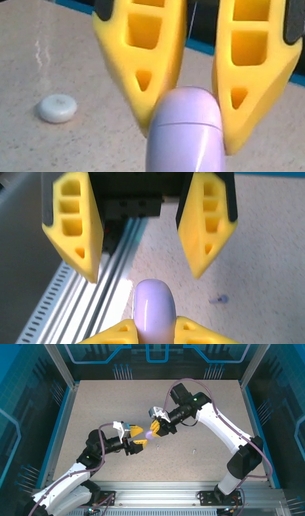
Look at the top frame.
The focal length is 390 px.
**How far is the white disc near (x=54, y=107) from where the picture was taken (m)?**
0.508

**narrower than 0.1 m, the white disc near (x=54, y=107)? Reply YES or NO.**
YES

